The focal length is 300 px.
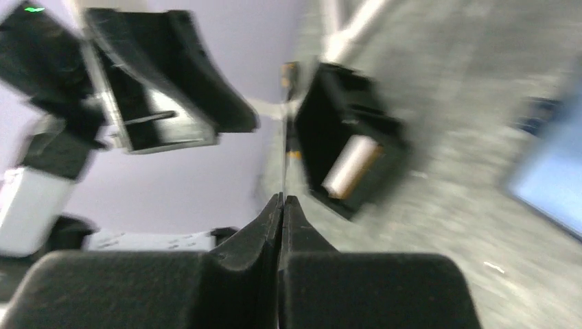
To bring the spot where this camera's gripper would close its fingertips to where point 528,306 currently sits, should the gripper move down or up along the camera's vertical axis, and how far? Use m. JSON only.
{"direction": "down", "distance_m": 0.080}

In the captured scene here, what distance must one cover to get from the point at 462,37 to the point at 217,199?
722 mm

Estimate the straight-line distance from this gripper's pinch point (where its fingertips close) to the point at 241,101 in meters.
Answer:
0.096

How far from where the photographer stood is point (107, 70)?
201 mm

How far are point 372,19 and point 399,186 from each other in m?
0.238

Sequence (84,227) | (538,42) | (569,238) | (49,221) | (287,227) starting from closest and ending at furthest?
(287,227), (569,238), (538,42), (49,221), (84,227)

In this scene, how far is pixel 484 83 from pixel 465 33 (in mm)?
56

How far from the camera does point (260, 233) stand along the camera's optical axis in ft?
0.305

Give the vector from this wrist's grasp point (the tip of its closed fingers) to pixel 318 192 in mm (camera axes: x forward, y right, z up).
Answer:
(213, 32, -18)

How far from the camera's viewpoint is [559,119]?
199mm

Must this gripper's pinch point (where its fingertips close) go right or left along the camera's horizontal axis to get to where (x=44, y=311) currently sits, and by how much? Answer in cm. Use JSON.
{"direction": "left", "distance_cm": 1.9}

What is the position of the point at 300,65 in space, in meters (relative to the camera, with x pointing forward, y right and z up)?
(0.651, 0.010, 0.214)

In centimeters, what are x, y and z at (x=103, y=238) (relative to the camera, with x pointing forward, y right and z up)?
(47.6, -31.1, -12.1)

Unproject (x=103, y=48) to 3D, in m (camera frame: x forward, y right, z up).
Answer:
(0.191, -0.125, 0.074)

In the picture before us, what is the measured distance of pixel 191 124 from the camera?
0.188 m

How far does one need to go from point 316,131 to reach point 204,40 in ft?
1.290

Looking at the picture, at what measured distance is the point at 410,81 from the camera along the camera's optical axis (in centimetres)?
33.5

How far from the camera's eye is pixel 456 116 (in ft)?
0.898

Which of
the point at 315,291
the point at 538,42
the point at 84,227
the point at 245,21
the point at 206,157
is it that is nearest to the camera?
the point at 315,291

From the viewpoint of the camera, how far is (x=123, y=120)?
20.8 cm

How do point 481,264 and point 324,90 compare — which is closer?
point 481,264

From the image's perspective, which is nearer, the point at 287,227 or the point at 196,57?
the point at 287,227

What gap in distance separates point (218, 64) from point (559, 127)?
25.58 inches

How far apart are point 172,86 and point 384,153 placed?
206 millimetres

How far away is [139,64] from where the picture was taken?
195 mm

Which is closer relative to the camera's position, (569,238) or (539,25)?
(569,238)

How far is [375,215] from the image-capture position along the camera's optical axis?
36.3 cm
